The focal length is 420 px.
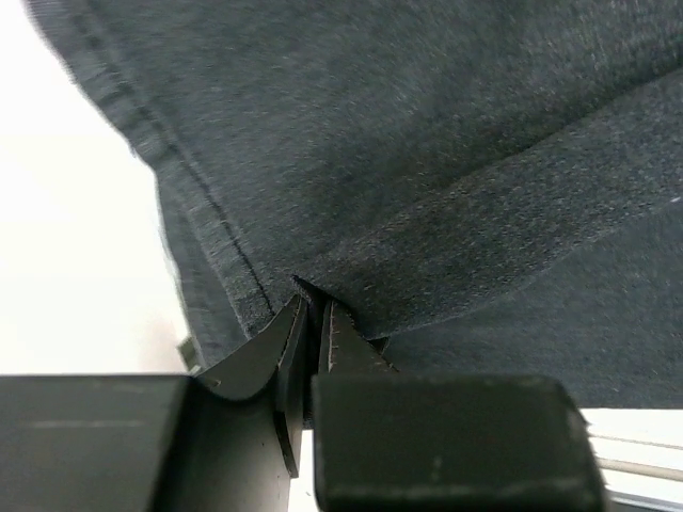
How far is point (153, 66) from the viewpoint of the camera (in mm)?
159

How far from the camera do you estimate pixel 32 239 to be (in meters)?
0.214

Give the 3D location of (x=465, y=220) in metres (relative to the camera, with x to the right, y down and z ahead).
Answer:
(0.038, -0.011, 0.119)

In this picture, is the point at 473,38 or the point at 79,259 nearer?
the point at 473,38

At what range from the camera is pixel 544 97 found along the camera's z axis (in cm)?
11.0

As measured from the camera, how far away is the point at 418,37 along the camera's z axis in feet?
0.391

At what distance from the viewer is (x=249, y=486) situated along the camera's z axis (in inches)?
2.74

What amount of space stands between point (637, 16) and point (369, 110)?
0.227ft

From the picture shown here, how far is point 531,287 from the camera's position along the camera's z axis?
5.15 inches

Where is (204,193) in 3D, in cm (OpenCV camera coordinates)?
(-5.0, -2.6, 16.3)

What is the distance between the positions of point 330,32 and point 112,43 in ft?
0.293

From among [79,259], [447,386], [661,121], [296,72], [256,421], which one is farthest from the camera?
[79,259]

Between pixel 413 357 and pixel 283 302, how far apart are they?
0.176ft

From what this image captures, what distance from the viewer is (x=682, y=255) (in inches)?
4.45

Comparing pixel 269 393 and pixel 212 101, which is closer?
pixel 269 393

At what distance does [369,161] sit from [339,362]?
0.236ft

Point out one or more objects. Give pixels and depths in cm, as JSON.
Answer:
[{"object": "trousers", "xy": [427, 160], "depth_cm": 12.8}]

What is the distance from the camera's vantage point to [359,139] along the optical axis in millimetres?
134
